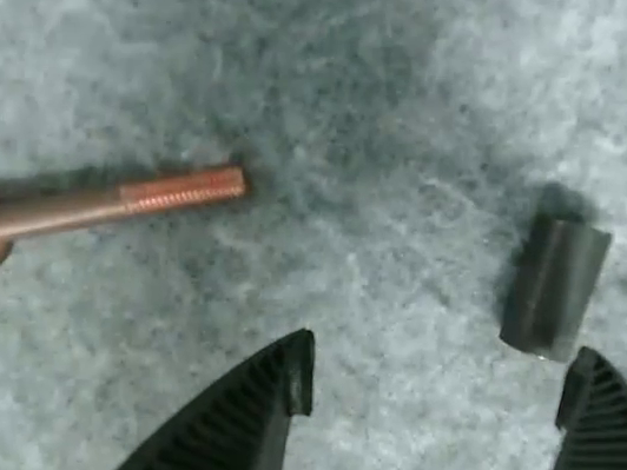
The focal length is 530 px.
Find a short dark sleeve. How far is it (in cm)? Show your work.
Pixel: (555, 283)
Opposite edges: (515, 271), (590, 298)
Size in pixels = sqrt((590 - 515)^2 + (298 - 271)^2) = 80 px
Actual size ≈ 1.9 cm
Distance from the camera = focal length * actual size / size in pixels = 530 * 1.9 / 80 = 12.6 cm
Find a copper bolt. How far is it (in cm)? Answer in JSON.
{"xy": [94, 209], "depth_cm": 13.7}
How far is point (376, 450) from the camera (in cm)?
14.9
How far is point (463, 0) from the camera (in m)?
0.133
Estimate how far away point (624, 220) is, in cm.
13.9
